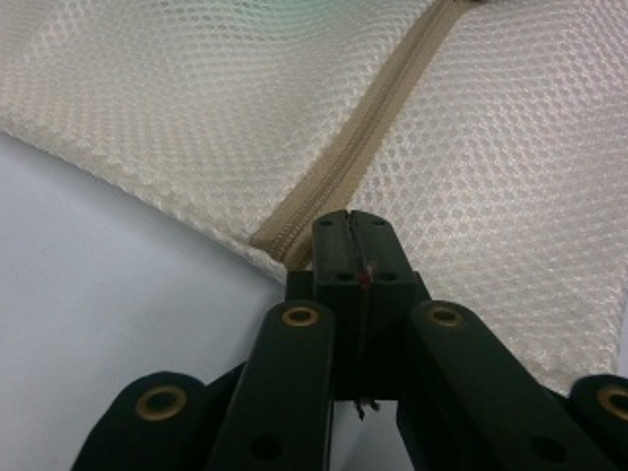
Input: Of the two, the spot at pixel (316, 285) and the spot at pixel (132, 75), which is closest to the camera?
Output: The spot at pixel (316, 285)
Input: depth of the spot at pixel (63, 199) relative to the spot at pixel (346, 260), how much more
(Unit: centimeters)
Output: 4.8 cm
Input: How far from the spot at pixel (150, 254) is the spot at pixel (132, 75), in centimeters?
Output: 6.9 cm
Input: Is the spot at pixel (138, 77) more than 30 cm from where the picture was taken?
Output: No
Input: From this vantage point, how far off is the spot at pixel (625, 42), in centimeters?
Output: 14.2 cm
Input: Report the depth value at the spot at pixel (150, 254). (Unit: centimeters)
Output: 12.0 cm
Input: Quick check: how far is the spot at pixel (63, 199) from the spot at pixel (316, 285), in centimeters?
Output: 9.7 cm
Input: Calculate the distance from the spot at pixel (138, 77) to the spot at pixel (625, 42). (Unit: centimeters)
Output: 16.5 cm
